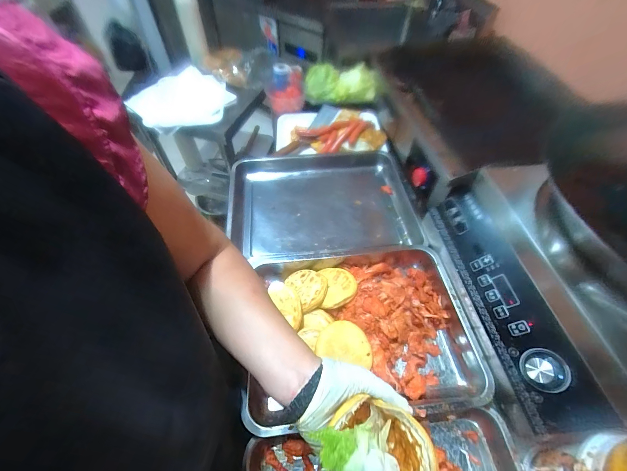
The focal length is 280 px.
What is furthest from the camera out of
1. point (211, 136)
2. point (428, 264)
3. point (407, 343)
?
point (211, 136)

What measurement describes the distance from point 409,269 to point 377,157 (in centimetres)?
40.6

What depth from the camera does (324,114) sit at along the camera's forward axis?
1.12 metres

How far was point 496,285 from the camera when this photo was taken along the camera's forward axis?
0.47m

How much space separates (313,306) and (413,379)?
21.0cm

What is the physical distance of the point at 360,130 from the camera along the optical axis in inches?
39.93

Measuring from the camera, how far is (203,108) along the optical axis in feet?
4.08

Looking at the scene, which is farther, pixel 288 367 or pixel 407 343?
pixel 407 343

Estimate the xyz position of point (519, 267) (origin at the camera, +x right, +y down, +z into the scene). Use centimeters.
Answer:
(34.2, 5.4, 46.1)

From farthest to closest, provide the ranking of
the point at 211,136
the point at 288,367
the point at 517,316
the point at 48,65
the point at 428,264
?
1. the point at 211,136
2. the point at 428,264
3. the point at 517,316
4. the point at 288,367
5. the point at 48,65

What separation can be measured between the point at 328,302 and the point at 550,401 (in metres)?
0.34

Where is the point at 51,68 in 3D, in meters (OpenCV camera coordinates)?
(-0.166, -0.106, 0.176)

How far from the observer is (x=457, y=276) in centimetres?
54.6

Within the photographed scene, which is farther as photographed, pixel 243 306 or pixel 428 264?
pixel 428 264

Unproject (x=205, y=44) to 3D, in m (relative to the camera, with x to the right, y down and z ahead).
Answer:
(-0.461, -0.818, 1.190)

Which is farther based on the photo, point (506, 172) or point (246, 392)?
point (506, 172)

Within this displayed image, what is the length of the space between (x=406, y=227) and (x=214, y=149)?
101.0cm

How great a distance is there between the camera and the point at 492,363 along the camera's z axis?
1.523ft

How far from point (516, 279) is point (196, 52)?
4.704ft

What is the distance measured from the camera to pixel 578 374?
36.9 cm

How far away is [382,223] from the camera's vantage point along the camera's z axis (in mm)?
727

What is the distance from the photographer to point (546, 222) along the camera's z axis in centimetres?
49.1

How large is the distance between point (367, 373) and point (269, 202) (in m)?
0.53
